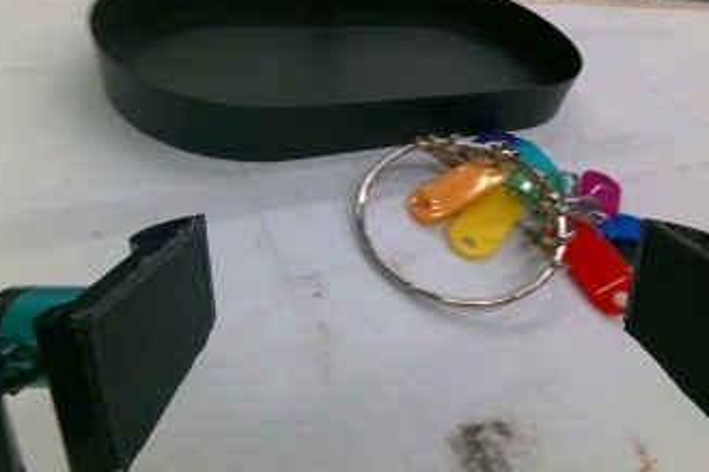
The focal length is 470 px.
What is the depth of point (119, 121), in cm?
22.0
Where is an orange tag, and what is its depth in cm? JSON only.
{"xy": [462, 186], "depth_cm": 21.7}
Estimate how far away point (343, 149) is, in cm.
23.4
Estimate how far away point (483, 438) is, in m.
0.15
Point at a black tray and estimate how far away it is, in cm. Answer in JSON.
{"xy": [270, 65], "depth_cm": 28.1}
